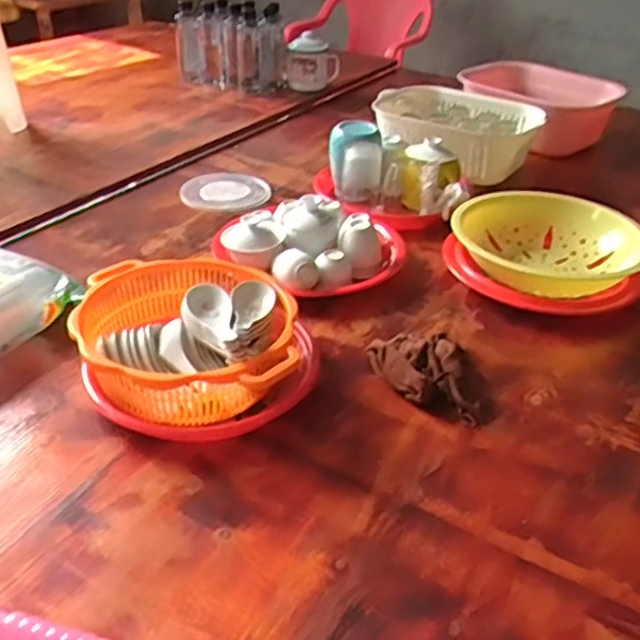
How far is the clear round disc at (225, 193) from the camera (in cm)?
110.6
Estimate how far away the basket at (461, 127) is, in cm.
123.2
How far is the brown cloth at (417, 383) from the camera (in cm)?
72.2
